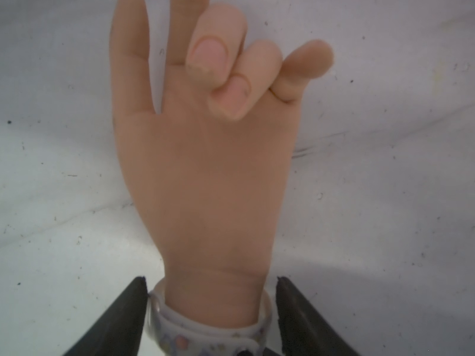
What is the distance that the fingertips are from the white watch at [204, 337]? 2 centimeters
